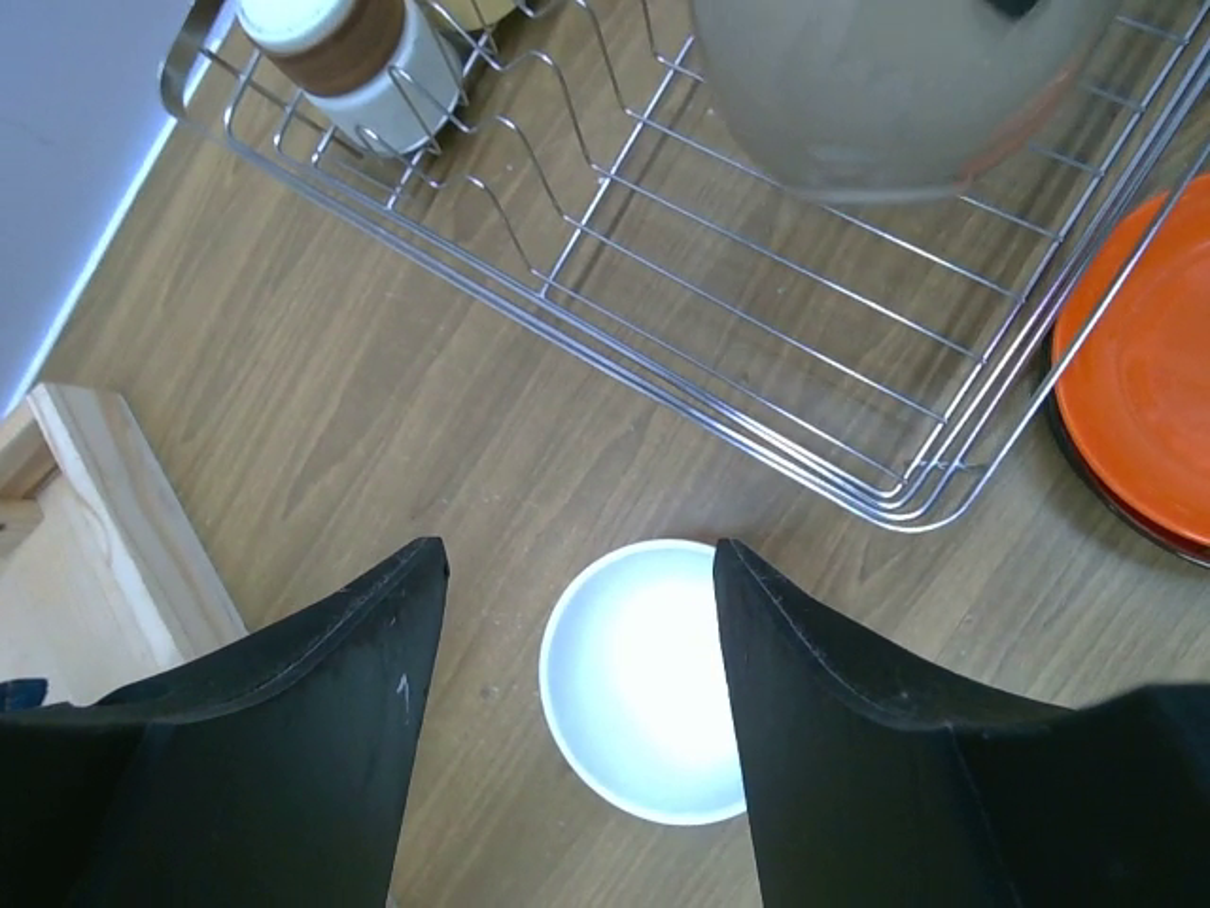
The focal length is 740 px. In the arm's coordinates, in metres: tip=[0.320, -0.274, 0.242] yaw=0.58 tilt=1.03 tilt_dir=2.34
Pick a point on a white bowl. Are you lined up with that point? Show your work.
White bowl: pixel (632, 681)
Going straight down, the gripper lands at: (733, 558)
Error right in the picture ≈ -0.048 m
Error up in the picture ≈ -0.058 m
Picture right, in the arm's axes = (cos(yaw), sin(yaw)) = (cos(0.58), sin(0.58)) = (0.836, 0.548)
Picture up, in the arm's axes = (-sin(yaw), cos(yaw)) = (-0.548, 0.836)
Move = error right × picture right + error up × picture up = -0.048 × (0.836, 0.548) + (-0.058) × (-0.548, 0.836) = (-0.008, -0.075) m
New position = tip + move = (0.320, -0.274) + (-0.008, -0.075) = (0.312, -0.349) m
Length of the move = √((-0.008)² + (-0.075)²) = 0.075 m
Lined up (within 0.02 m)? 0.075 ≥ 0.02, so no
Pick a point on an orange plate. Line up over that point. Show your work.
Orange plate: pixel (1131, 392)
Going straight down, the gripper lands at: (733, 558)
Error right in the picture ≈ 0.165 m
Error up in the picture ≈ 0.065 m
Picture right, in the arm's axes = (cos(yaw), sin(yaw)) = (cos(0.58), sin(0.58)) = (0.836, 0.548)
Picture up, in the arm's axes = (-sin(yaw), cos(yaw)) = (-0.548, 0.836)
Move = error right × picture right + error up × picture up = 0.165 × (0.836, 0.548) + 0.065 × (-0.548, 0.836) = (0.102, 0.145) m
New position = tip + move = (0.320, -0.274) + (0.102, 0.145) = (0.422, -0.129) m
Length of the move = √(0.102² + 0.145²) = 0.177 m
Already lined up (within 0.02 m)? 0.177 ≥ 0.02, so no
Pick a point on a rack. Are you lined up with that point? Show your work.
Rack: pixel (855, 345)
Going straight down, the gripper lands at: (733, 558)
Error right in the picture ≈ 0.061 m
Error up in the picture ≈ 0.100 m
Picture right, in the arm's axes = (cos(yaw), sin(yaw)) = (cos(0.58), sin(0.58)) = (0.836, 0.548)
Picture up, in the arm's axes = (-sin(yaw), cos(yaw)) = (-0.548, 0.836)
Move = error right × picture right + error up × picture up = 0.061 × (0.836, 0.548) + 0.100 × (-0.548, 0.836) = (-0.004, 0.117) m
New position = tip + move = (0.320, -0.274) + (-0.004, 0.117) = (0.316, -0.157) m
Length of the move = √((-0.004)² + 0.117²) = 0.117 m
Lined up (within 0.02 m)? 0.117 ≥ 0.02, so no
